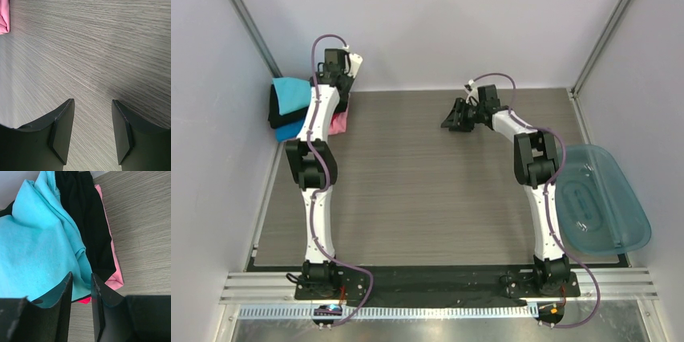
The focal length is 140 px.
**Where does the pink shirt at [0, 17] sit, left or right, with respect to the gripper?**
Looks like left.

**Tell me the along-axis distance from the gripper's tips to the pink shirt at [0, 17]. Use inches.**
About 11.5 inches.

